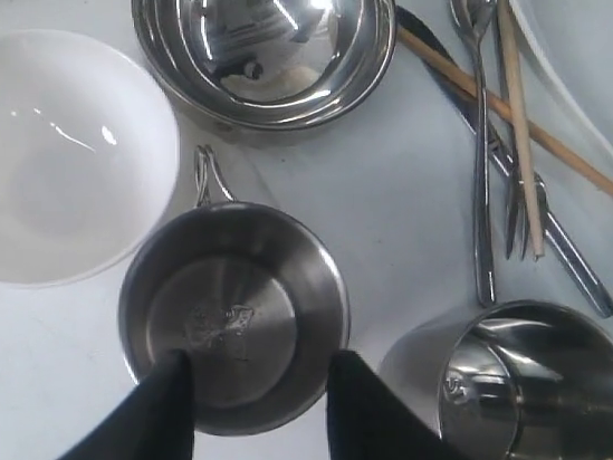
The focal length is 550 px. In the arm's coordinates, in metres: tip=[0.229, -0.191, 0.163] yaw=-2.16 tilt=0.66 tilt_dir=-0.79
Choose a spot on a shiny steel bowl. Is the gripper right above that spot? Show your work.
Shiny steel bowl: at (259, 64)
Going straight down, the gripper lands at: (210, 397)
Gap right in the picture ≈ 0.016 m
Gap up in the picture ≈ 0.151 m
Picture right, in the arm's axes = (cos(yaw), sin(yaw)) = (cos(-2.16), sin(-2.16)) = (-0.556, -0.831)
Picture up, in the arm's axes = (-sin(yaw), cos(yaw)) = (0.831, -0.556)
Move = gap right * picture right + gap up * picture up = 0.016 * (-0.556, -0.831) + 0.151 * (0.831, -0.556) = (0.117, -0.097) m
Goal = tip + move = (0.229, -0.191) + (0.117, -0.097) = (0.346, -0.288) m
Length of the move = sqrt(0.117^2 + (-0.097)^2) = 0.152 m
Lined up (within 0.02 m)? 0.152 >= 0.02, so no
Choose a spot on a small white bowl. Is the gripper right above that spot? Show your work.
Small white bowl: at (38, 139)
Going straight down, the gripper lands at: (210, 397)
Gap right in the picture ≈ -0.090 m
Gap up in the picture ≈ 0.124 m
Picture right, in the arm's axes = (cos(yaw), sin(yaw)) = (cos(-2.16), sin(-2.16)) = (-0.556, -0.831)
Picture up, in the arm's axes = (-sin(yaw), cos(yaw)) = (0.831, -0.556)
Move = gap right * picture right + gap up * picture up = -0.090 * (-0.556, -0.831) + 0.124 * (0.831, -0.556) = (0.153, 0.006) m
Goal = tip + move = (0.229, -0.191) + (0.153, 0.006) = (0.382, -0.185) m
Length of the move = sqrt(0.153^2 + 0.006^2) = 0.153 m
Lined up (within 0.02 m)? 0.153 >= 0.02, so no
